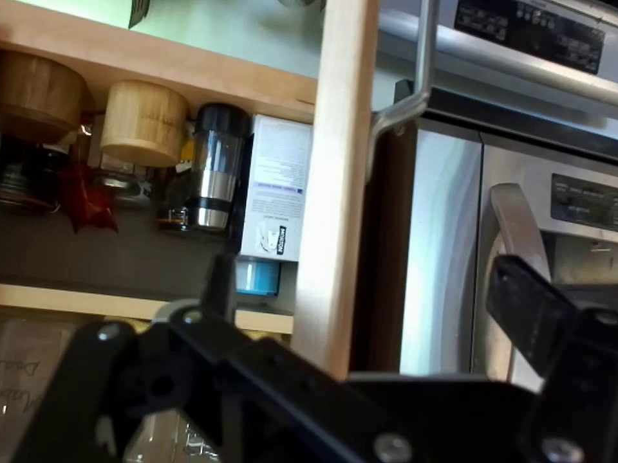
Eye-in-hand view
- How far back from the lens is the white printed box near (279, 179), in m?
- 0.546 m
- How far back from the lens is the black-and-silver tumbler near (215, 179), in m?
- 0.523 m
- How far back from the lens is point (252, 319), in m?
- 0.541 m
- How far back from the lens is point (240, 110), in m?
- 0.530 m
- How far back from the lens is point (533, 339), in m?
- 0.139 m
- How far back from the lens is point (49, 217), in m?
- 0.667 m
